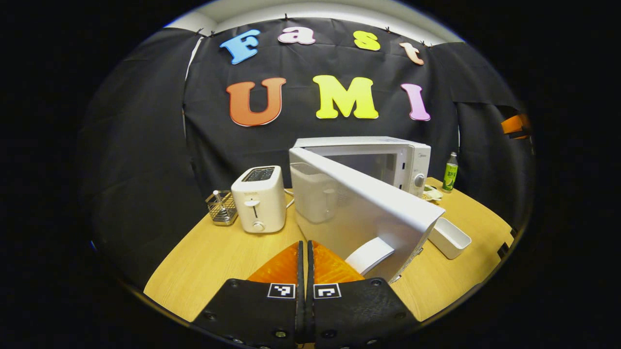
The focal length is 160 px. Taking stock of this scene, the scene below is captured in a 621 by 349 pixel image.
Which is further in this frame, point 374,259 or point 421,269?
point 421,269

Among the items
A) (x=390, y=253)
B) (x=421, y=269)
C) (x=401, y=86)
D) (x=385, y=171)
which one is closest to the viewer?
(x=390, y=253)

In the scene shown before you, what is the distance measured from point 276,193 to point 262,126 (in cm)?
47.4

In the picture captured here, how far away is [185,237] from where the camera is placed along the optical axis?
316mm

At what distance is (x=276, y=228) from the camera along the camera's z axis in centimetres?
38.8

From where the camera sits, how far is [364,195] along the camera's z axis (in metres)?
0.13

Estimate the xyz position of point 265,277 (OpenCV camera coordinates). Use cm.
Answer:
(-2.8, 7.5, 7.6)

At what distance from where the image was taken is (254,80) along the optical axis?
24.47 inches

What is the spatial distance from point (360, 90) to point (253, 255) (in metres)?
0.94

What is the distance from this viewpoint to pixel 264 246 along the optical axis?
0.33 meters

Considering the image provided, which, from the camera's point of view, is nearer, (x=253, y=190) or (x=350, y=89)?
(x=253, y=190)

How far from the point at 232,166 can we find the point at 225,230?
0.43 meters

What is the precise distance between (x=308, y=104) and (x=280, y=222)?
630 mm

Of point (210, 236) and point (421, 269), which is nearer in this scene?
point (421, 269)

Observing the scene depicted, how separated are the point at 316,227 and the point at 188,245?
0.37 meters

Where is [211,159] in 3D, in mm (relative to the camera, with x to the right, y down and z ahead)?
(-510, -90, 682)

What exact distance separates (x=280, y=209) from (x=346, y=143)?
0.26 m

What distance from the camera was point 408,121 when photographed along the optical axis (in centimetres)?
74.5

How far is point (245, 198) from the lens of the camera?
342mm

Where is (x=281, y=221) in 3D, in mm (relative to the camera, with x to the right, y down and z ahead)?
(-80, 145, 398)

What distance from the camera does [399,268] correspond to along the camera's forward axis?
0.297 ft

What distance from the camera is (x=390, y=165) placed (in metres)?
0.44

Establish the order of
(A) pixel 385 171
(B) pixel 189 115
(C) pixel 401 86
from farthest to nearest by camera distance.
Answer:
(C) pixel 401 86
(B) pixel 189 115
(A) pixel 385 171
